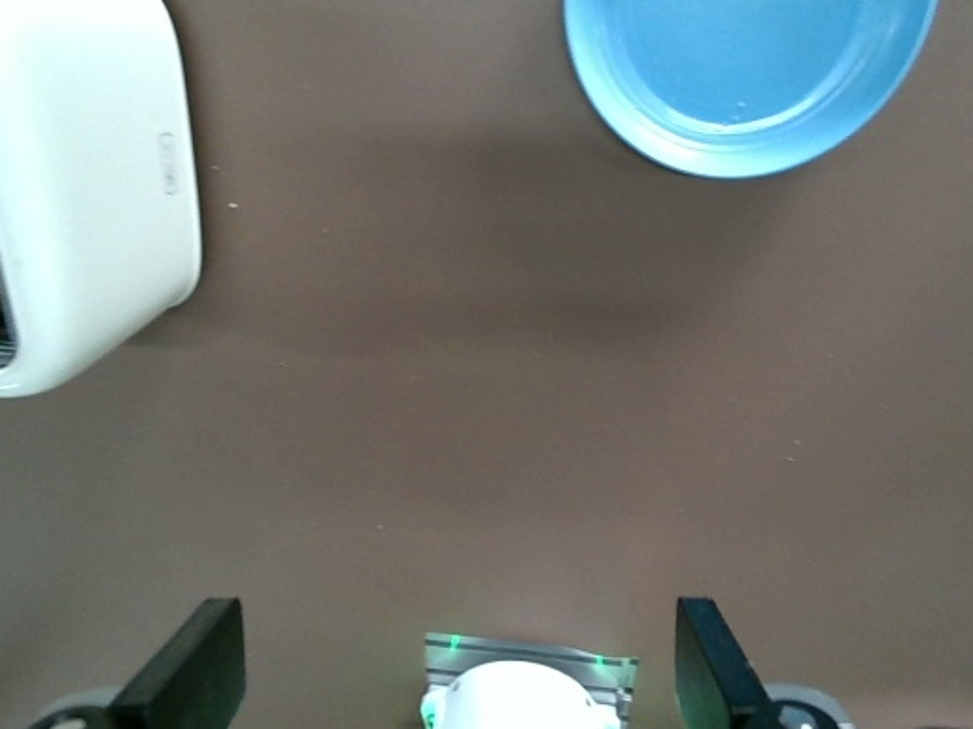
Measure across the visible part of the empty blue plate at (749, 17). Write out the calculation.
Actual span ≈ 19.6 cm
Edges: (565, 27), (930, 27)
Span in the image = 930 - 565 = 365 px
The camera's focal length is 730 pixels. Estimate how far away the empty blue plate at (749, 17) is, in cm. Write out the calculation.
Depth = focal length * actual span / span in the image = 730 * 19.6 / 365 = 39.2 cm
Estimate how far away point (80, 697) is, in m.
0.76
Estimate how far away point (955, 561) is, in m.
0.58
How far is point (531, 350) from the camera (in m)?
0.53
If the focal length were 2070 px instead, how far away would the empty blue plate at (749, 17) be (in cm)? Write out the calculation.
Depth = focal length * actual span / span in the image = 2070 * 19.6 / 365 = 111.2 cm
